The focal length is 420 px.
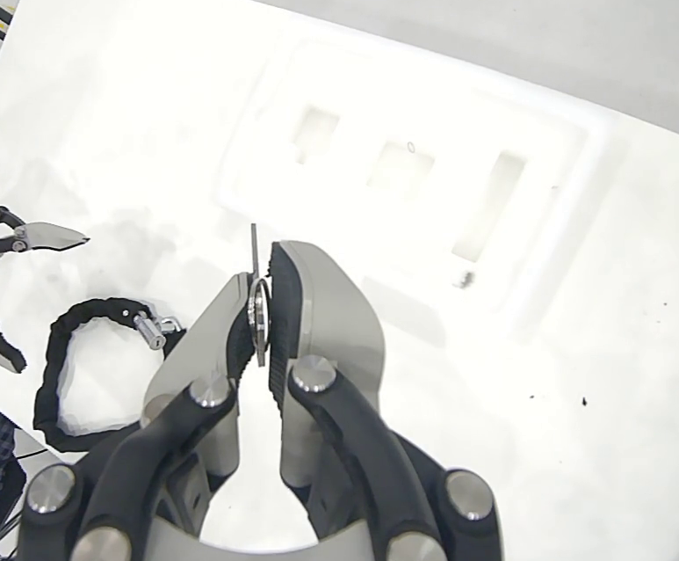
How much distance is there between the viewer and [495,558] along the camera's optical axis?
6.7 cm

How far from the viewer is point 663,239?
0.39 meters

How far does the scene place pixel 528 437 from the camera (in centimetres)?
40.5

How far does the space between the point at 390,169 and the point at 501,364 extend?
208 mm

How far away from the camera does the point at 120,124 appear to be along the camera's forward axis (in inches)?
18.29

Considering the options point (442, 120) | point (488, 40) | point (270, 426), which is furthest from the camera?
point (488, 40)

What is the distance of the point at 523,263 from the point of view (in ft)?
1.23

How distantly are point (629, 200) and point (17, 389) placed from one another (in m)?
0.71

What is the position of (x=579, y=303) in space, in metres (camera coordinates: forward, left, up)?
(0.400, -0.212, -0.021)

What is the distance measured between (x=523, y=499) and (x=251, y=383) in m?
0.28

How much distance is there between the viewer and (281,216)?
1.321 ft

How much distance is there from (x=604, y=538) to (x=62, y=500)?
47.6 cm

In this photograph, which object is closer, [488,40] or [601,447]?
[601,447]

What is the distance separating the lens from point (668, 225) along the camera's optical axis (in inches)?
15.34

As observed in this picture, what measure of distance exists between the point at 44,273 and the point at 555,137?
578mm

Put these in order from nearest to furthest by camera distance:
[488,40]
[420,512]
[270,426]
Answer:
1. [420,512]
2. [270,426]
3. [488,40]

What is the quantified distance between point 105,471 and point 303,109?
15.53 inches

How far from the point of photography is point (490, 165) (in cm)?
38.2

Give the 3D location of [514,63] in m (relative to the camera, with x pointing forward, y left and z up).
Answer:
(0.992, -0.398, 0.496)

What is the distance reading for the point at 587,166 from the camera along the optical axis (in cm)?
36.6

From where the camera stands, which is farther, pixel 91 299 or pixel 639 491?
pixel 91 299

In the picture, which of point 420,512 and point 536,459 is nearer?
point 420,512

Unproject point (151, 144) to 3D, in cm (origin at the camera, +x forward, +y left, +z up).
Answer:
(45.9, 22.0, 15.8)
